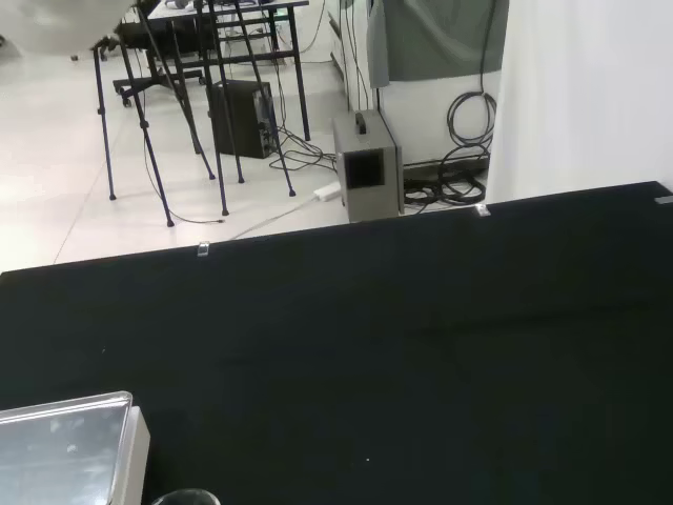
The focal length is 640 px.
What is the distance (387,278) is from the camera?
38.84 inches

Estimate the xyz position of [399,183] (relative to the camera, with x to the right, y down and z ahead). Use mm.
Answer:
(225, -265, 2426)

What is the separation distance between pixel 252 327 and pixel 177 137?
298.5cm

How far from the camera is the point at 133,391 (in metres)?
0.816

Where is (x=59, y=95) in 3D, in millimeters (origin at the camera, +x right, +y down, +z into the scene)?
(-1993, -1129, 4617)

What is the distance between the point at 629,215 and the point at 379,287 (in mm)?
458

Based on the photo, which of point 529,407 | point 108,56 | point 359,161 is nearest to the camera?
point 529,407

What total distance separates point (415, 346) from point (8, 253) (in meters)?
2.354

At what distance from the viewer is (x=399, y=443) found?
0.704 m

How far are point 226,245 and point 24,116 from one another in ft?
12.342

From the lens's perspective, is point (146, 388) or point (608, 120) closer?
point (146, 388)

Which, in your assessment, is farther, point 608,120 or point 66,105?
point 66,105

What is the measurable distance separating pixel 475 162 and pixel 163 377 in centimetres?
208.9

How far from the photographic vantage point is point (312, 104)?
12.856ft

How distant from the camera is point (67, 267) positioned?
110.0 centimetres

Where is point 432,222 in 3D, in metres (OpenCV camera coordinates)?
(0.163, -0.054, 1.124)

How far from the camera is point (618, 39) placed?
121.9cm

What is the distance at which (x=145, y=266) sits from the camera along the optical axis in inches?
42.58

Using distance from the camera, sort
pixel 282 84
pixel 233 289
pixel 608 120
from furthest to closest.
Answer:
pixel 282 84
pixel 608 120
pixel 233 289

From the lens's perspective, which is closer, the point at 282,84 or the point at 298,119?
the point at 298,119

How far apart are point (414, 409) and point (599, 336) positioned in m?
0.271

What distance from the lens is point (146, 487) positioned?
684 millimetres

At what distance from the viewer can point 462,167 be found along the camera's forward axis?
269.9cm
